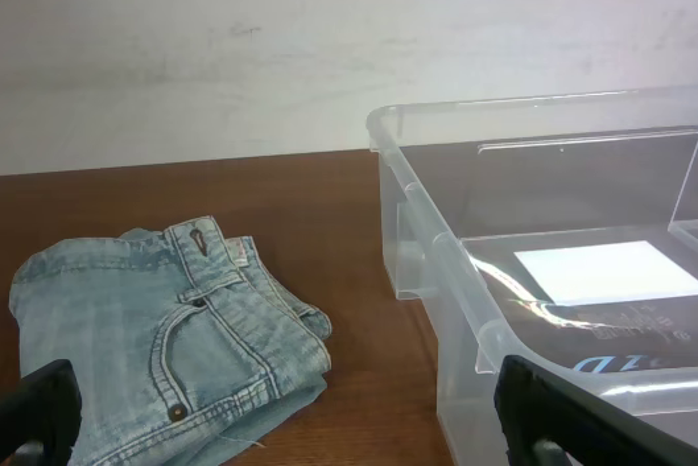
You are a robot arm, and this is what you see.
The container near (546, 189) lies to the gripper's right.
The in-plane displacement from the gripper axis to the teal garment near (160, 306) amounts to 3.8 inches to the left and 4.7 inches down.
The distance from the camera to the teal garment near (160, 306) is 12.5 inches.
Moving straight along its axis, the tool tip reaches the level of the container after 11.3 inches.
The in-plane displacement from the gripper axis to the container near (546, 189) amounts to 9.0 inches to the right and 2.5 inches down.
